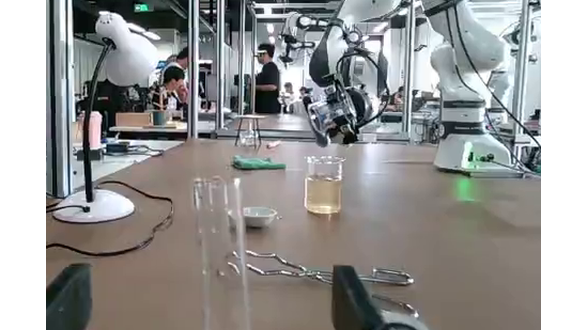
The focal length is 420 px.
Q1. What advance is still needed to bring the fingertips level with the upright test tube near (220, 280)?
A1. About 9.8 in along the axis.

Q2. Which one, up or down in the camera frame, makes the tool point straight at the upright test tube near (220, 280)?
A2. Move down in the image.

